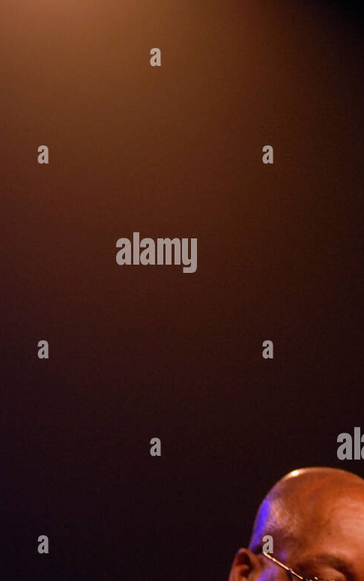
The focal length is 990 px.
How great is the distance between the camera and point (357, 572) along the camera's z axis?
9.50 feet

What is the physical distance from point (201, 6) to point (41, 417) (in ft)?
5.05

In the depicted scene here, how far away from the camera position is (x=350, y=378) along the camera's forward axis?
3.38 meters

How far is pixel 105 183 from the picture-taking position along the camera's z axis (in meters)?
3.44

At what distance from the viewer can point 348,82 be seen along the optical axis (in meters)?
3.48

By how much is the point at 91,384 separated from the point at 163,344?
0.93ft

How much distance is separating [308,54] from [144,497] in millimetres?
1632

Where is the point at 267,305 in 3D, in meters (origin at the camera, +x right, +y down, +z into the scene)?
(0.29, 0.05, 3.42)

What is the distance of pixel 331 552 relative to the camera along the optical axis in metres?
2.89

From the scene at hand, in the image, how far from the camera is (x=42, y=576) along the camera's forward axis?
329cm

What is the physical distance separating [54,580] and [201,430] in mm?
699

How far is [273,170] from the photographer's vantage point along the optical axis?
3.46 m

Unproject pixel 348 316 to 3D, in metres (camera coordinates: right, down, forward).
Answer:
(0.57, 0.09, 3.41)

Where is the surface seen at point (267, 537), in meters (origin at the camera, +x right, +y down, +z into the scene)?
(0.26, 0.75, 3.02)

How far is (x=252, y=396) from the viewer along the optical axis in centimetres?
338

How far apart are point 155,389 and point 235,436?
1.03ft

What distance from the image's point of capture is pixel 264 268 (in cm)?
343

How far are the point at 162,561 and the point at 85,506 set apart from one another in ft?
1.04
